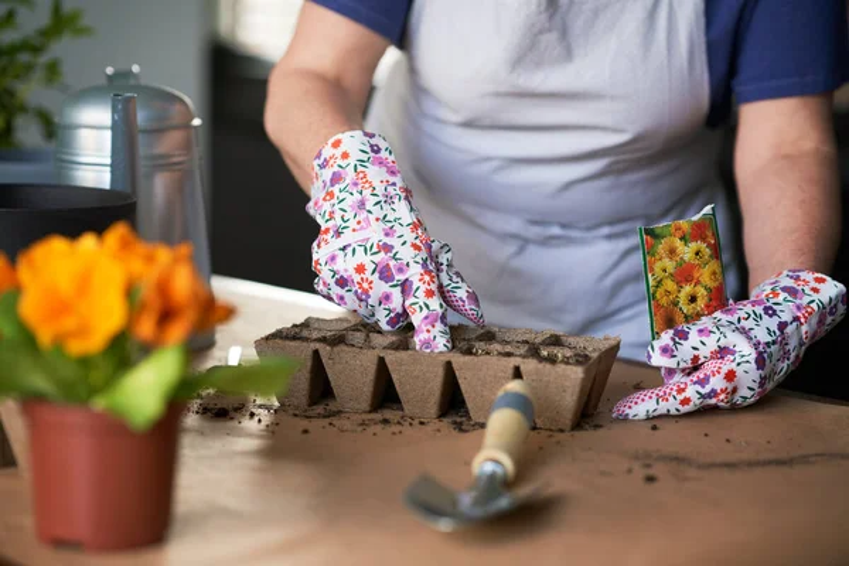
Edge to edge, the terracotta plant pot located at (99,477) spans 0.11 m.
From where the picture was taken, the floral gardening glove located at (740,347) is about 1.41 m away.
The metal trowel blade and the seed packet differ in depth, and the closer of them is the metal trowel blade.
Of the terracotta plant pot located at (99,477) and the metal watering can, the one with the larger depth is the metal watering can.
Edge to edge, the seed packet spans 0.07 m.
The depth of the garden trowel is 1.18 m.
